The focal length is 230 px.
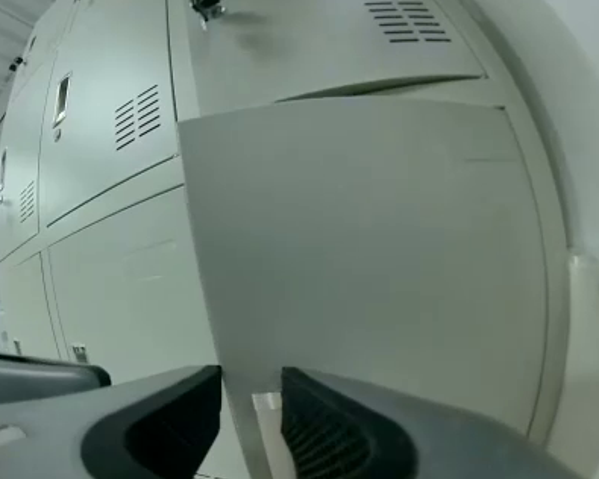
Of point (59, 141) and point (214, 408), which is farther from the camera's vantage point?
point (59, 141)

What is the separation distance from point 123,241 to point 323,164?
0.687ft

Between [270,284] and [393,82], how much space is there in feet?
0.60

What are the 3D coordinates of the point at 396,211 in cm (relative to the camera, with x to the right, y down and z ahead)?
(5.6, -1.6, 13.0)

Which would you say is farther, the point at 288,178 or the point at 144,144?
the point at 144,144

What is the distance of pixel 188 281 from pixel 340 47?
0.24m

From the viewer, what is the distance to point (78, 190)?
206mm

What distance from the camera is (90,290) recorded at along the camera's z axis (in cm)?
19.7

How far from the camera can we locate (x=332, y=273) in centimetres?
11.8

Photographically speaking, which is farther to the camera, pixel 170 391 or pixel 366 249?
pixel 366 249

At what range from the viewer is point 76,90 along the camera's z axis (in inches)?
8.56

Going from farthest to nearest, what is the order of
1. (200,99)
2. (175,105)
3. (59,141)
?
(59,141), (175,105), (200,99)

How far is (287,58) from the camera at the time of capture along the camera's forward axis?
16.8 cm

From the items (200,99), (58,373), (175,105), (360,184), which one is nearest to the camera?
(58,373)

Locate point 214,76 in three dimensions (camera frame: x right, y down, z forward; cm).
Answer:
(-6.8, -14.5, 16.9)

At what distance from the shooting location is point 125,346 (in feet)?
0.62

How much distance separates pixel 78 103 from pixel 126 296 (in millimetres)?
305

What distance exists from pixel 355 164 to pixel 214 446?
11.10 inches

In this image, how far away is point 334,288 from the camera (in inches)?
4.64

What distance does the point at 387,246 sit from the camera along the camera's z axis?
5.00 inches

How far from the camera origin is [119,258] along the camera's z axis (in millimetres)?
192

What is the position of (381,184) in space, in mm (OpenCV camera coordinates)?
(47, -31, 130)

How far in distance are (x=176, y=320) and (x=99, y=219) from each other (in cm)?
15.3
